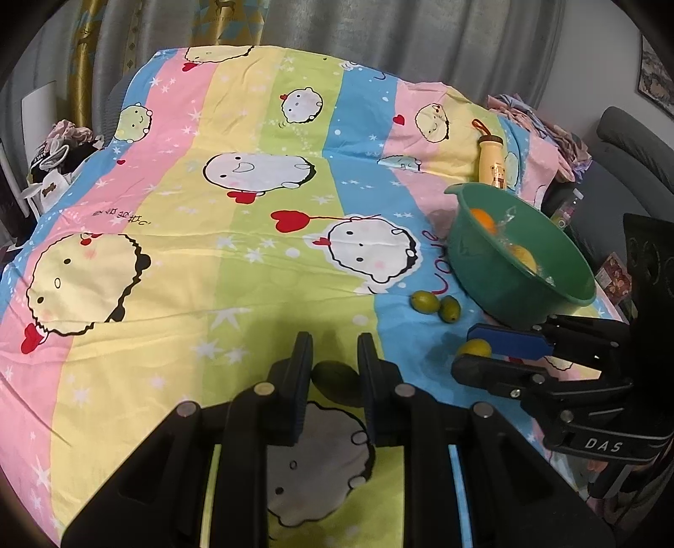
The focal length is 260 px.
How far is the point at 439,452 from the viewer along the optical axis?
5.1 centimetres

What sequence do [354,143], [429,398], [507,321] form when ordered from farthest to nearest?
[354,143] > [507,321] > [429,398]

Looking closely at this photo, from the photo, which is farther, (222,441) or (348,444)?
(348,444)

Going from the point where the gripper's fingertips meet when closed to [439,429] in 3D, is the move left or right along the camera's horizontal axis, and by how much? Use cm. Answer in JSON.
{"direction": "right", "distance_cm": 2.9}

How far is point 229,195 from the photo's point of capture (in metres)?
0.278

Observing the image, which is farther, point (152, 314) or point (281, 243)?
point (281, 243)

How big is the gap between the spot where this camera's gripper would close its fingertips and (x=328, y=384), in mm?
24

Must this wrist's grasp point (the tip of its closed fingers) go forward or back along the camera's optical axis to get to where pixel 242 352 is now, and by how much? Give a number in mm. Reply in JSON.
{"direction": "forward", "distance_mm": 22}

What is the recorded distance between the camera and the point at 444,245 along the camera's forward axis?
29.6 centimetres

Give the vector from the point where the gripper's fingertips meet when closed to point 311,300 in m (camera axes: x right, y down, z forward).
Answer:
(-0.020, -0.016, 0.066)

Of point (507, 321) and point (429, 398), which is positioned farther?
point (507, 321)

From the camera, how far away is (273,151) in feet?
1.370

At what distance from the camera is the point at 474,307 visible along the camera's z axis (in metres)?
0.229

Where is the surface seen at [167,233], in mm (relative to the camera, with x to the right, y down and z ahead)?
(-167, -41, 210)

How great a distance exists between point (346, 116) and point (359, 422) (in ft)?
1.615

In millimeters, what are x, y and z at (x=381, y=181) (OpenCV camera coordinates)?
(70, -151, 393)

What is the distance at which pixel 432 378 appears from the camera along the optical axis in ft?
0.547

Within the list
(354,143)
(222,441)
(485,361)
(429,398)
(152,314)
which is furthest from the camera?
(354,143)

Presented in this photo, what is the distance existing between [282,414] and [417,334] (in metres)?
0.147

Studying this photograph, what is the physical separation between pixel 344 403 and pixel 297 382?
4.5 cm

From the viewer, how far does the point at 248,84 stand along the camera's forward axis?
0.355 m

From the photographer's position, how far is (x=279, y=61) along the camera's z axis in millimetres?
359

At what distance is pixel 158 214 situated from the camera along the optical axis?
227 mm

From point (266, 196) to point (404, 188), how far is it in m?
0.221

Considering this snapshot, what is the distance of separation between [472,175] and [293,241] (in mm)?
524

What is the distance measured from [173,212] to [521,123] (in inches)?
35.87

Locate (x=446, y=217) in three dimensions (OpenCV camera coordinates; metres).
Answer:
(0.158, -0.085, 0.348)
